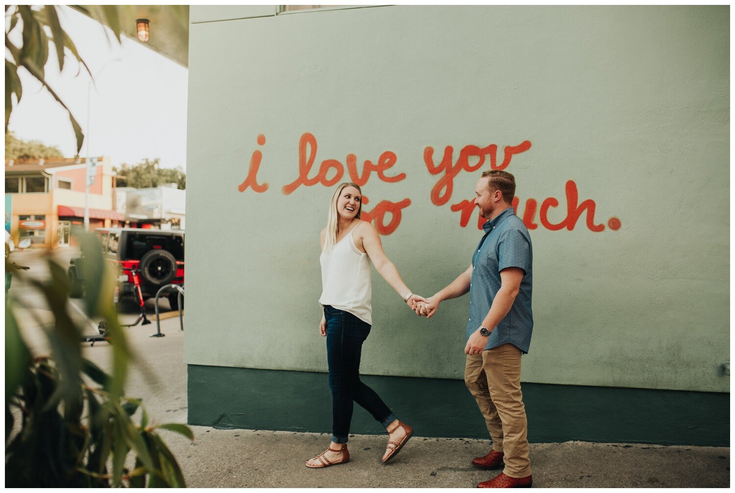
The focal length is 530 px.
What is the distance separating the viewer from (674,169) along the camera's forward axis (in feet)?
11.4

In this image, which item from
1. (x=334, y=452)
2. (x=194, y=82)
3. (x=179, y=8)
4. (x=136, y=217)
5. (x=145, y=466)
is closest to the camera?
(x=179, y=8)

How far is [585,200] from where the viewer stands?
11.7 feet

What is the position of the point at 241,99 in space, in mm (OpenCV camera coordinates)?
(-936, -1095, 3951)

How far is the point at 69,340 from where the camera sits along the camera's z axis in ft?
2.87

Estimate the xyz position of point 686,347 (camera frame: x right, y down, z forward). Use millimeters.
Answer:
(2097, 664, 3490)

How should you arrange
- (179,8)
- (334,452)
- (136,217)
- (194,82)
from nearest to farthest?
(179,8) → (334,452) → (194,82) → (136,217)

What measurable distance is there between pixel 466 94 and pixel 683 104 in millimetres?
1403

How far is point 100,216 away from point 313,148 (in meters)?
26.8

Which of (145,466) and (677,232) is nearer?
(145,466)

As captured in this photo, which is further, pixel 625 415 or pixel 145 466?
pixel 625 415

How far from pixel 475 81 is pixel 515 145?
0.53 meters

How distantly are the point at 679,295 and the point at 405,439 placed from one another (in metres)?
2.03

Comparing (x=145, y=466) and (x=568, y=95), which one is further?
(x=568, y=95)

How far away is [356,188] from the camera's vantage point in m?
3.38

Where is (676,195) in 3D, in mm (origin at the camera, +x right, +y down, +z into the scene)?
(2030, -335, 3486)

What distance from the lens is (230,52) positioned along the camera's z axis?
13.0 feet

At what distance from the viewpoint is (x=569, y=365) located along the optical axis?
11.8 ft

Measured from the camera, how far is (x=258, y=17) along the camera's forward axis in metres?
3.94

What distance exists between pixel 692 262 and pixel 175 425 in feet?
11.3

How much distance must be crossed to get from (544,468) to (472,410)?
0.61 metres

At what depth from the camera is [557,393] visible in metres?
3.62

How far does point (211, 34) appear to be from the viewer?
3996mm
